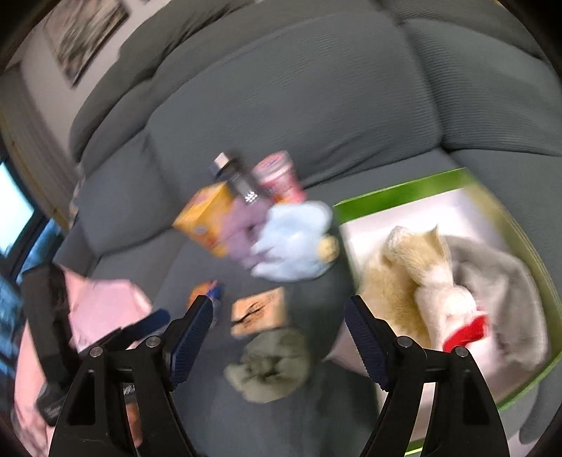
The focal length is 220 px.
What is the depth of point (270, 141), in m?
0.39
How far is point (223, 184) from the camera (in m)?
0.40
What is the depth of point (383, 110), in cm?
32.4
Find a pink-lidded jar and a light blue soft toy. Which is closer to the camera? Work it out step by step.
Pink-lidded jar: at (276, 175), depth ≈ 37.5 cm
Light blue soft toy: at (293, 240), depth ≈ 27.1 cm
Compare the depths: 27.1 < 37.5
Closer: light blue soft toy
